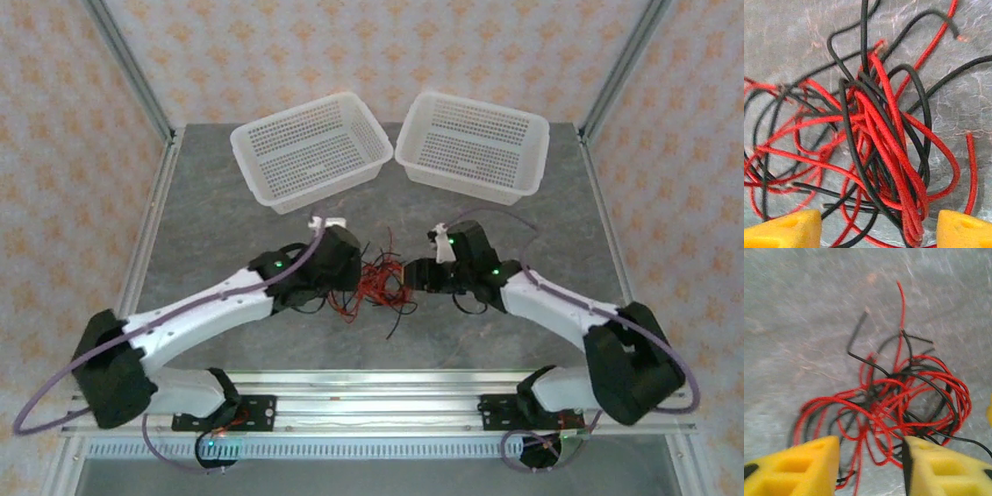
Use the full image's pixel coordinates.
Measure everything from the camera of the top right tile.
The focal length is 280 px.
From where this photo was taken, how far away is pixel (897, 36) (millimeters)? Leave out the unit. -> 188
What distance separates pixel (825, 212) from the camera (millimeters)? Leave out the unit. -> 186
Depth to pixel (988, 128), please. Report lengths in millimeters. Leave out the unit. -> 145
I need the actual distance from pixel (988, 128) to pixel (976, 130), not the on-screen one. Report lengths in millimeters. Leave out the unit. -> 7
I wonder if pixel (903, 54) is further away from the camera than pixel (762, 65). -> nope
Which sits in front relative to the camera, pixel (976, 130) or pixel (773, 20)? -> pixel (976, 130)
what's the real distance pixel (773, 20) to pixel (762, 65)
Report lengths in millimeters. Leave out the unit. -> 49
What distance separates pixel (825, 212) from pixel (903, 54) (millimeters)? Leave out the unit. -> 118
